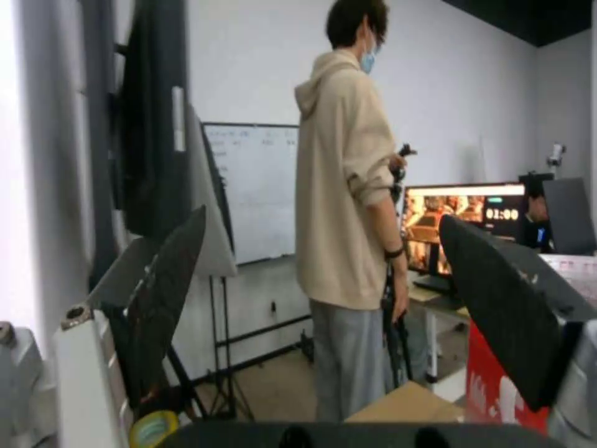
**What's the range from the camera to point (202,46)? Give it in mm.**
2656 millimetres

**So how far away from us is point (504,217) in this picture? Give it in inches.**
53.9 inches

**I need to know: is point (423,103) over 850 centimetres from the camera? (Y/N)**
N

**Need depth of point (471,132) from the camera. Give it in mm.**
4593 millimetres

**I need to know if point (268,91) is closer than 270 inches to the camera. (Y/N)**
Y

